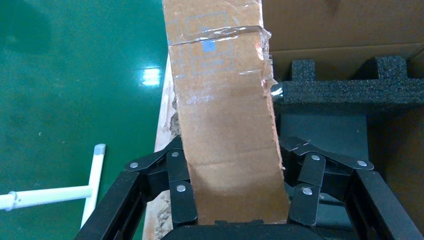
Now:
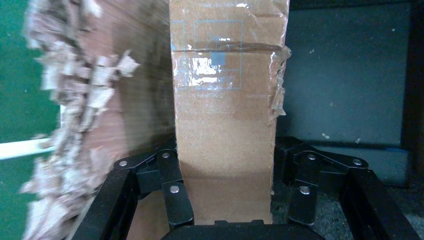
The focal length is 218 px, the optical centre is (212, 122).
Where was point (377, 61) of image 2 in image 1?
[352, 151]
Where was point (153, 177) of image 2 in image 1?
on the gripper
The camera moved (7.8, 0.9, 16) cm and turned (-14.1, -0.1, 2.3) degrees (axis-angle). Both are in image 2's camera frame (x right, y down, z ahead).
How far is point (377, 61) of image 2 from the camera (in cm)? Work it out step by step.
In image 1: (352, 151)
Lens distortion: small
With the camera's turn undone = (352, 151) rotated by (14.1, 0.1, -2.3) degrees = (353, 91)
Disparity in y = 91 - 61 = 30 px
Pixels from centre = 91 - 122 = -31 px
Depth = (focal length * move down - pixels from centre * move ahead) / disparity = (218 * 0.9 - (-31) * 16) / 30 = (196.2 - (-496)) / 30 = 692.2 / 30 = 23.1 cm
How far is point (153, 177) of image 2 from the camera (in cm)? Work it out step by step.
In image 1: it moves with the camera, so can't triangulate
Depth: about 11.5 cm
